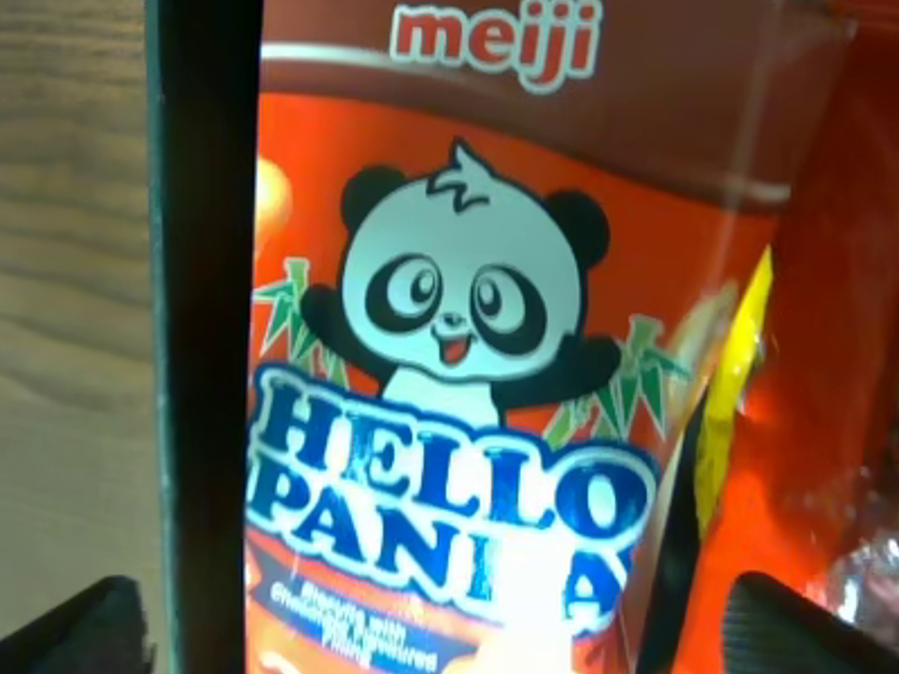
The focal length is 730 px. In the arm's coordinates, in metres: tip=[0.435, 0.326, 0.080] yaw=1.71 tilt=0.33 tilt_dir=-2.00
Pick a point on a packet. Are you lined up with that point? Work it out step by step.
Packet: pixel (532, 145)
Spot straight below the gripper: (440, 597)
Error right in the picture: about 0.012 m
Error up in the picture: about 0.061 m
Picture right, in the arm's axes = (cos(yaw), sin(yaw)) = (cos(1.71), sin(1.71)) = (-0.139, 0.990)
Picture up, in the arm's axes = (-sin(yaw), cos(yaw)) = (-0.990, -0.139)
Move = error right * picture right + error up * picture up = 0.012 * (-0.139, 0.990) + 0.061 * (-0.990, -0.139) = (-0.062, 0.003) m
Goal = tip + move = (0.435, 0.326) + (-0.062, 0.003) = (0.373, 0.329) m
Distance to move = sqrt((-0.062)^2 + 0.003^2) = 0.062 m
Lined up (within 0.02 m)? 0.062 >= 0.02, so no
